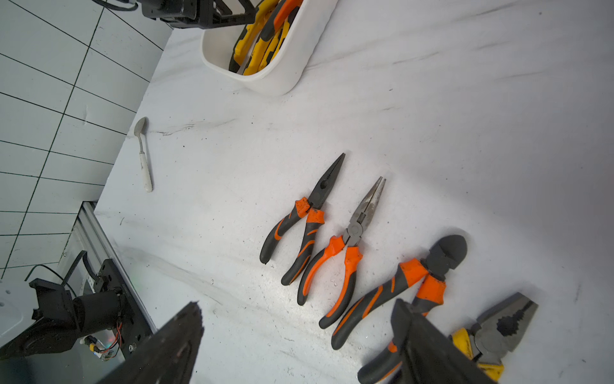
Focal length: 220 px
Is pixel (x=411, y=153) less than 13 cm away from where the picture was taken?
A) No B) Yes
A
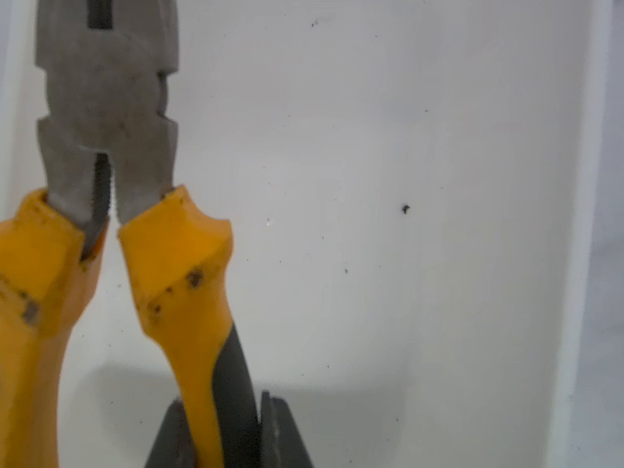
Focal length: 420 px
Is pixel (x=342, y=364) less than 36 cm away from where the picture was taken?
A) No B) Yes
B
